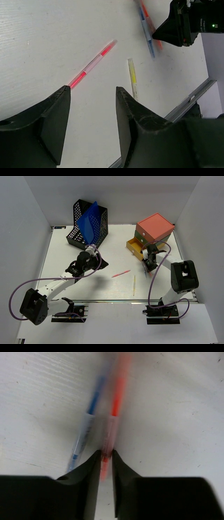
(1) left or right for the yellow pen at (132, 78)
Solution: Right
(2) How far forward must the end effector still travel before its fingertips come level with the pink pen at (92, 64)?
Solution: About 131mm
(3) Exercise: find the lateral displacement from the fingertips to the pink pen at (92, 64).
Solution: 8mm left
(4) Along the approach direction, how far is the yellow pen at (132, 78) past the fingertips?
Solution: About 150mm
